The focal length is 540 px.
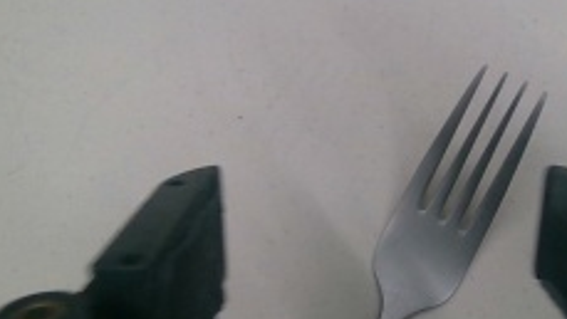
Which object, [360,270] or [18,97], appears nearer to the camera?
[360,270]

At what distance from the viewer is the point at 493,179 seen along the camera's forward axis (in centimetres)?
14.9

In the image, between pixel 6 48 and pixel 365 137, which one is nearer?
pixel 365 137

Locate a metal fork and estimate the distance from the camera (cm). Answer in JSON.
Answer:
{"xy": [434, 233], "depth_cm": 14.6}

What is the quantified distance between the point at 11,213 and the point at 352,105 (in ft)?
0.34

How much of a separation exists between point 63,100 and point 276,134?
0.07m

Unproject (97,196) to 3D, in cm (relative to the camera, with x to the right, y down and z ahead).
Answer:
(-5.3, 1.1, 16.0)

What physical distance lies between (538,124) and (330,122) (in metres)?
0.06

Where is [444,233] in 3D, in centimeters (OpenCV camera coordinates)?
(4.5, 2.1, 14.5)

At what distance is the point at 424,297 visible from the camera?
140mm

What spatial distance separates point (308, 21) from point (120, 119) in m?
0.07

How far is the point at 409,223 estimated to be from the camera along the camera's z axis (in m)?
0.15

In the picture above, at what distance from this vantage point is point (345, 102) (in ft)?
0.53

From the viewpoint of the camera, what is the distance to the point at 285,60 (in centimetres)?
16.9

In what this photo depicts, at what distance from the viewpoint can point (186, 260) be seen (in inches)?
3.10

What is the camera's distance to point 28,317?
2.69 inches

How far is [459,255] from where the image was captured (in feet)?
0.47
